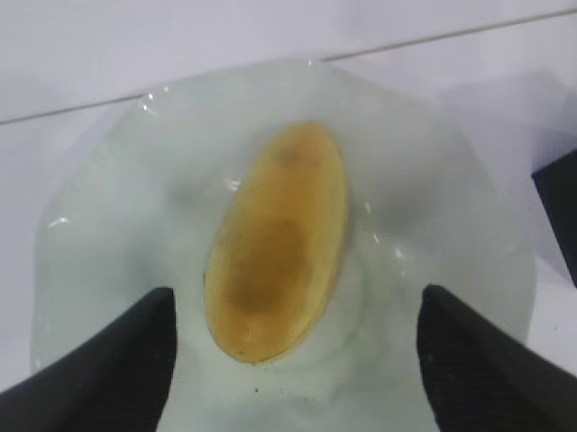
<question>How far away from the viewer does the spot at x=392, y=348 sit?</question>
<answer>roughly 230 mm</answer>
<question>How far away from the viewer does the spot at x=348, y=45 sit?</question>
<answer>roughly 288 mm</answer>
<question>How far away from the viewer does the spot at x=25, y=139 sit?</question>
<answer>roughly 264 mm</answer>
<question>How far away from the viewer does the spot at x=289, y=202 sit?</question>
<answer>roughly 189 mm</answer>
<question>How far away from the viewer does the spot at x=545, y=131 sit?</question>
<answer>roughly 276 mm</answer>
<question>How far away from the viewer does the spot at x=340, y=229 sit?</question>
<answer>roughly 197 mm</answer>
